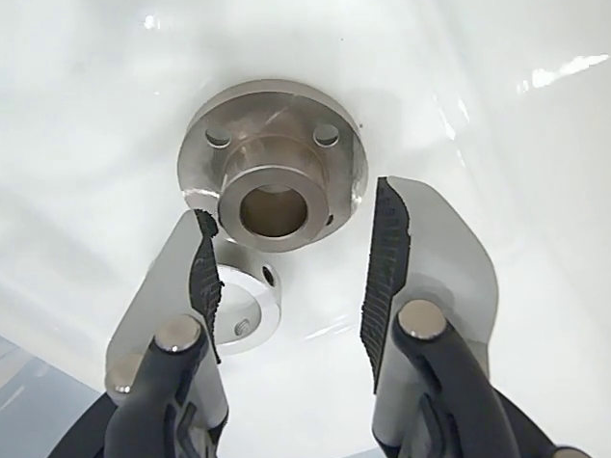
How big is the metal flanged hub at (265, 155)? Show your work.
Real span ≈ 5.0 cm
Opposite edges: (202, 107), (347, 219)
Span in the image = √((347 − 202)² + (219 − 107)²) = 183 px
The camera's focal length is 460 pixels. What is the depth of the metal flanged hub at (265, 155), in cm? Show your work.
Depth = focal length × real span ÷ span in the image = 460 × 5.0 ÷ 183 = 12.6 cm
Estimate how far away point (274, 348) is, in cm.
20.8
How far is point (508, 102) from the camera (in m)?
0.136
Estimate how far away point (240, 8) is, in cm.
11.5
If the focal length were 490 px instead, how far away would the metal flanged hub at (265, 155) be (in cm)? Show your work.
Depth = focal length × real span ÷ span in the image = 490 × 5.0 ÷ 183 = 13.4 cm
